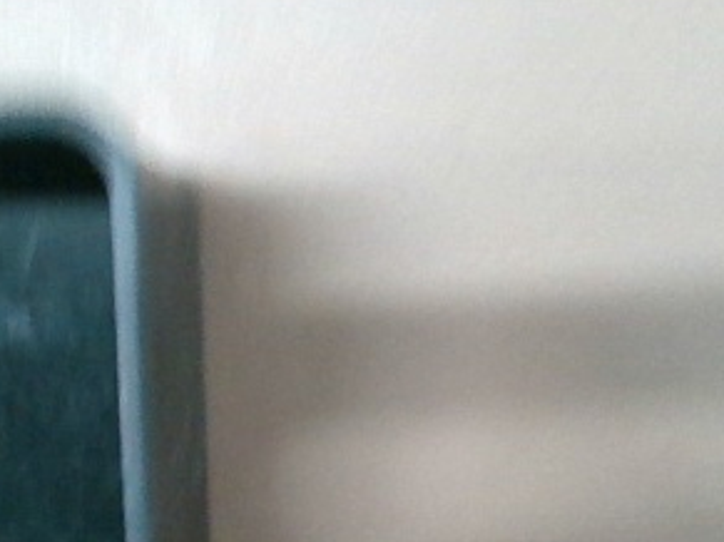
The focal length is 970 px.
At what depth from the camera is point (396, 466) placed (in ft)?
0.812

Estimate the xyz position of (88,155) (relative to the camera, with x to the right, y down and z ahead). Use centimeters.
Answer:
(-6.5, -2.8, 22.6)

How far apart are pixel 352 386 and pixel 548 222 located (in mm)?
62

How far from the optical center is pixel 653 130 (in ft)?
0.784

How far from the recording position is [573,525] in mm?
248

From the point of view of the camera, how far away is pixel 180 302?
21.2 cm

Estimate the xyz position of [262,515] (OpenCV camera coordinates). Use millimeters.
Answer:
(-26, 65, 249)

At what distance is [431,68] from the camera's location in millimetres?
238

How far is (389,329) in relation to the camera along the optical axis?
0.244 m

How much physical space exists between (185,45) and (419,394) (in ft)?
0.341

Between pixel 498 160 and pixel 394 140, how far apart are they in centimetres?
2.5

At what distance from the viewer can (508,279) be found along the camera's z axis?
0.243 metres

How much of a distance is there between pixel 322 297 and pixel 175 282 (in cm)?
4.8

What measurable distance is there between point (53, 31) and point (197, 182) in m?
0.052

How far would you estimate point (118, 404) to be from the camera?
23.6 cm

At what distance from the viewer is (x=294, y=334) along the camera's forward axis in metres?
0.245

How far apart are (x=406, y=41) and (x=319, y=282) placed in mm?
61

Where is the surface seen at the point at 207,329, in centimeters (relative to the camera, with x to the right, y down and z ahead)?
(-4.0, 1.5, 24.5)
